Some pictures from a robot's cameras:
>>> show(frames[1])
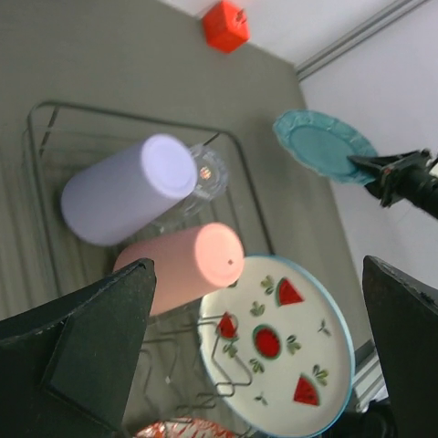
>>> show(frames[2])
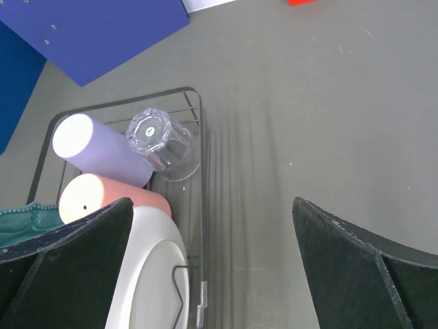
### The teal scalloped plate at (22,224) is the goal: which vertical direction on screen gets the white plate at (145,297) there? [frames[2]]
up

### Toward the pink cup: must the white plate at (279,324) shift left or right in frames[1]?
left

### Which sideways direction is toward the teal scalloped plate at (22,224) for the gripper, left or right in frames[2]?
left

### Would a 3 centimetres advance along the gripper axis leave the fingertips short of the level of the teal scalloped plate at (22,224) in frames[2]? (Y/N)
Y

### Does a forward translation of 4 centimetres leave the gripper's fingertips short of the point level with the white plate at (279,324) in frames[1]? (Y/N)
Y

